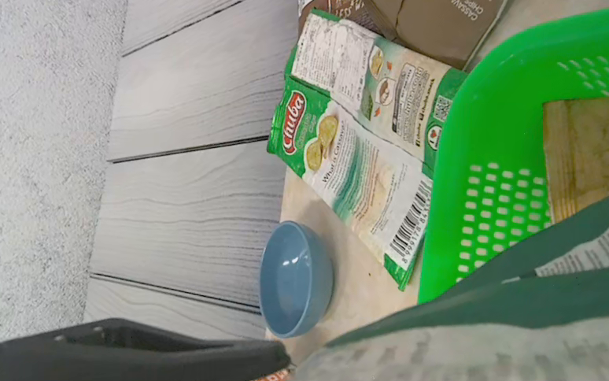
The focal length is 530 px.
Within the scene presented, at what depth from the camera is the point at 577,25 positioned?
26.2 cm

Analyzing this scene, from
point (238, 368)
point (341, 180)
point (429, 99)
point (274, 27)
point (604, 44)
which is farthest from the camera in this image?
point (274, 27)

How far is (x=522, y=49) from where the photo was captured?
0.292 meters

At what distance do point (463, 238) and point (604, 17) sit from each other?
0.135 m

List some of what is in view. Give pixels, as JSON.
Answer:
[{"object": "blue bowl", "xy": [297, 279]}]

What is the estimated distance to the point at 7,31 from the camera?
57.1 cm

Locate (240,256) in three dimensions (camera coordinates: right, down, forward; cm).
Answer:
(-8.7, 7.8, 71.1)

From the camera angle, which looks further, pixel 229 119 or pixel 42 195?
pixel 229 119

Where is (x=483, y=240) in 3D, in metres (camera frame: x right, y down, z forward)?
(0.106, 0.026, 0.325)

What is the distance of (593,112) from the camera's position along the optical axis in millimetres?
299

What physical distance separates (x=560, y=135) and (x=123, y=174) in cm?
49.6

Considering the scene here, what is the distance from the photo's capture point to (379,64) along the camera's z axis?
1.629 feet

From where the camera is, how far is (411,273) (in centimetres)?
47.1

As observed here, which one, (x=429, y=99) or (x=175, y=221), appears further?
(x=175, y=221)

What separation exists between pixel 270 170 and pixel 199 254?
5.50 inches

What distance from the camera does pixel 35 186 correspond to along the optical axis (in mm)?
597

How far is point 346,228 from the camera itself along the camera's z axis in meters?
0.566

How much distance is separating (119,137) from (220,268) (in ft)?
0.665
